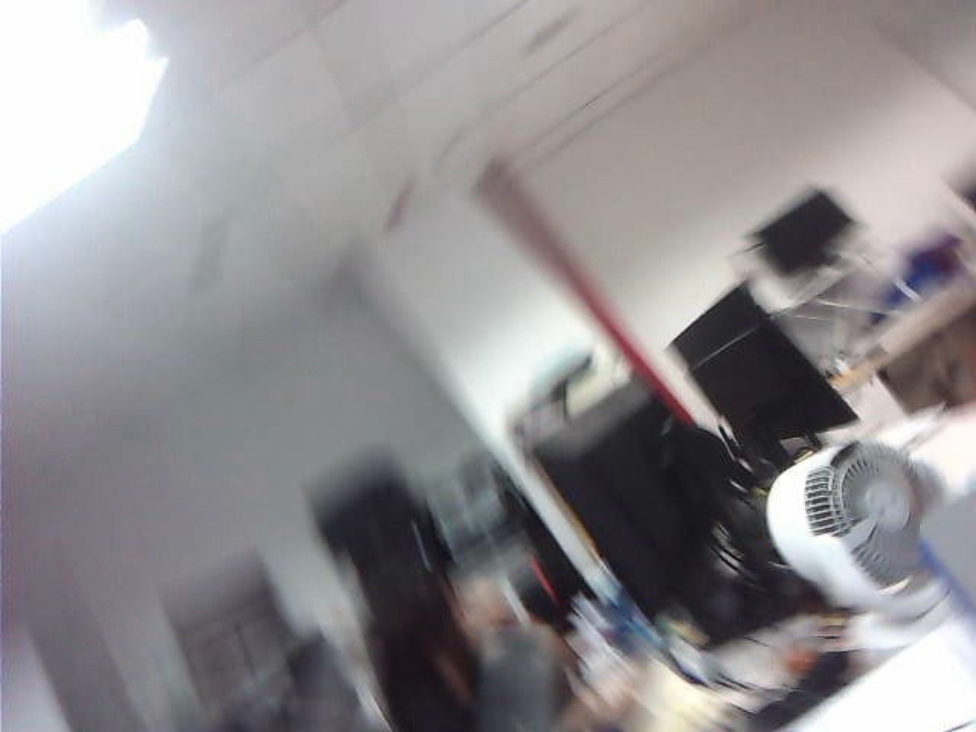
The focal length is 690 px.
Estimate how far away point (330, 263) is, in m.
2.933
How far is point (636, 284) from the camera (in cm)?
319.3
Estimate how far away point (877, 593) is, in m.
0.920
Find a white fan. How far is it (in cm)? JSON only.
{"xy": [845, 510], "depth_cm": 93.8}
